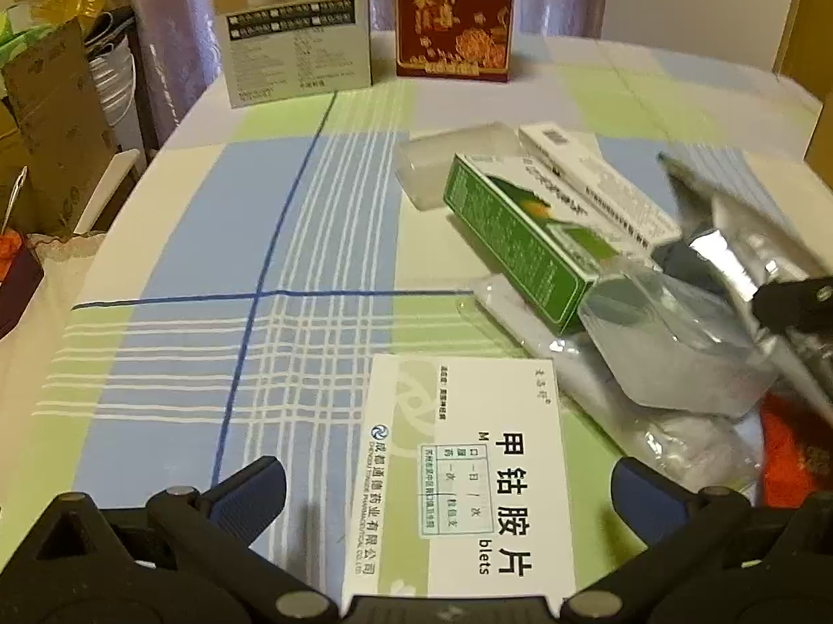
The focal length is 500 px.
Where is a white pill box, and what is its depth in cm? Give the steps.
Pixel: (466, 482)
Opposite edges: (356, 481), (566, 483)
Apparent span = sqrt((566 - 356)**2 + (483 - 481)**2) = 210 px
Physical span ~ 6.7 cm
Distance from the camera = focal length * physical span / apparent span = 500 * 6.7 / 210 = 16.0 cm
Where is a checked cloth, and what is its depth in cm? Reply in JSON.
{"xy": [225, 247], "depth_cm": 26.6}
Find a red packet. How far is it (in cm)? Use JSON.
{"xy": [801, 462], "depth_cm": 16.7}
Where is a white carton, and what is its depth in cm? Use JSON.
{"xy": [292, 13], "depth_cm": 33.3}
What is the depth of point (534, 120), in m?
0.374
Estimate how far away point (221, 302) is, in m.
0.239
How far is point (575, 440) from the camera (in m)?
0.193
